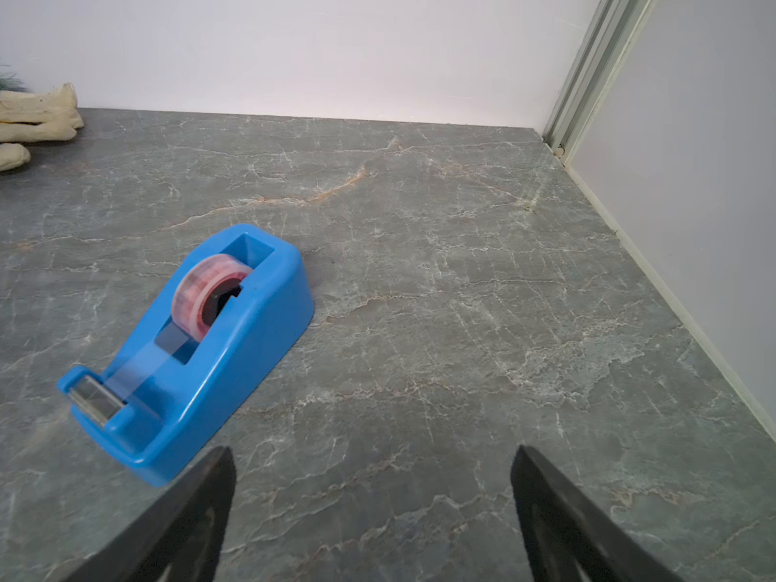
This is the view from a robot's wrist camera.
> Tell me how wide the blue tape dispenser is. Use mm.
Best guess: 65 mm.
